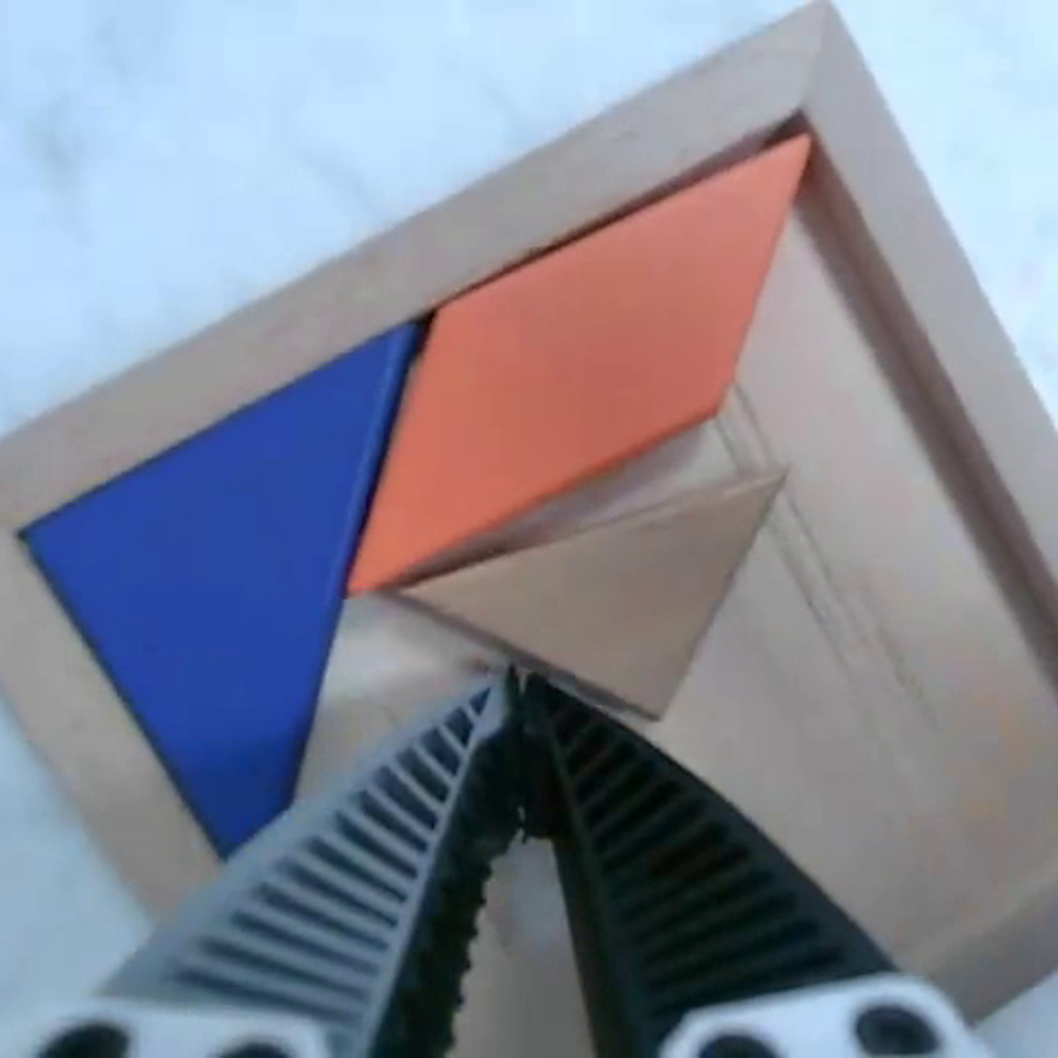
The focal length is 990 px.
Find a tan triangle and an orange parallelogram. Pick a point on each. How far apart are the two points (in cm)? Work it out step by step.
Tan triangle: at (596, 585), depth ≈ 12.0 cm
Orange parallelogram: at (576, 353), depth ≈ 11.7 cm
Offset across the image ≈ 2.8 cm
Depth offset = 12.0 - 11.7 = 0.3 cm
Total distance = √(offset across the image² + depth offset²) = √(2.8² + 0.3²) = 2.8 cm
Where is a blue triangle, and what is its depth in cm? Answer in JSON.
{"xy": [201, 594], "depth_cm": 11.6}
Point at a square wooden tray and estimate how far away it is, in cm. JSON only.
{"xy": [973, 395], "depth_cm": 12.5}
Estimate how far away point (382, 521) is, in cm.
11.6
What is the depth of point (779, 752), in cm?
12.8
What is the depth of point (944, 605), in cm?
12.8
